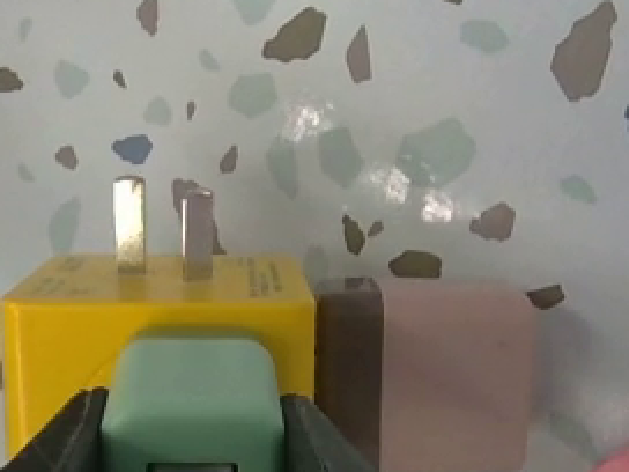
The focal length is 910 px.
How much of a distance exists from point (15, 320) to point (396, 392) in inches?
3.03

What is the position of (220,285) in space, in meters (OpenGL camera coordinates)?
(-0.019, -0.010, -0.179)

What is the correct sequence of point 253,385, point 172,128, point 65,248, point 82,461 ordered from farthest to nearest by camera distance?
point 65,248 > point 172,128 > point 253,385 > point 82,461

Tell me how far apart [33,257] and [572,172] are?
0.181 meters

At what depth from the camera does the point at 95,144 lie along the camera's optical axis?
0.286 metres

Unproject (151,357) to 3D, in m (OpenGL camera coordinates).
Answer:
(-0.025, -0.019, -0.139)

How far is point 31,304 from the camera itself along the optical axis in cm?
16.2

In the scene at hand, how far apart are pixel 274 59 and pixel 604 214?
95 mm

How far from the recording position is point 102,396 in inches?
5.44

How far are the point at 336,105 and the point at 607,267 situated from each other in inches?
3.07

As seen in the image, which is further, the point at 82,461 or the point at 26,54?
the point at 26,54

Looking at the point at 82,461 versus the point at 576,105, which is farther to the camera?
the point at 576,105

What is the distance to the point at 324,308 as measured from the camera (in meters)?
0.186

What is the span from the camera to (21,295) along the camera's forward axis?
16.6 centimetres

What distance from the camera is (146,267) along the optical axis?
0.191m

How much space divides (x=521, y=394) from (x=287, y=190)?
0.090 m

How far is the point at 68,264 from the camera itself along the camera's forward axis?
7.62 inches

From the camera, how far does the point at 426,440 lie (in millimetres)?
189

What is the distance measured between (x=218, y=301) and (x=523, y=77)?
0.306 ft

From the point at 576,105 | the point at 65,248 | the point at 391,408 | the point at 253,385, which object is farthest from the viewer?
the point at 65,248

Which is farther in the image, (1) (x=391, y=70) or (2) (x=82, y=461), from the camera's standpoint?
(1) (x=391, y=70)

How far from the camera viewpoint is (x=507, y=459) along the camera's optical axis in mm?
193

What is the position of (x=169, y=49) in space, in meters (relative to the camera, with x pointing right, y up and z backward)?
(-0.043, 0.054, -0.267)
